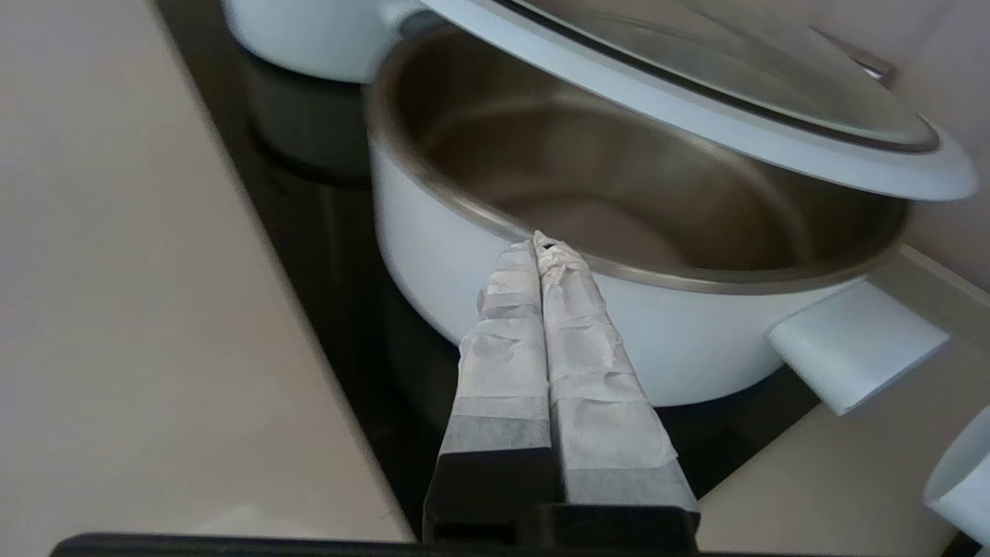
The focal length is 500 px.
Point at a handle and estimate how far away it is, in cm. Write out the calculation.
Pixel: (857, 339)
Opposite edges: (830, 297), (890, 383)
Apparent size = √((890 - 830)² + (383 - 297)²) = 105 px
Actual size ≈ 4.5 cm
Depth = focal length × actual size / apparent size = 500 × 4.5 / 105 = 21.4 cm
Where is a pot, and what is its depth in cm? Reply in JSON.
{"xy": [723, 240], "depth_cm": 37.6}
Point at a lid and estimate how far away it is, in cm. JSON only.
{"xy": [723, 70], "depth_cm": 40.2}
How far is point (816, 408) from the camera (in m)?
0.29
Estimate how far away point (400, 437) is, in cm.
25.9
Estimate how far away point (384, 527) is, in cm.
23.3
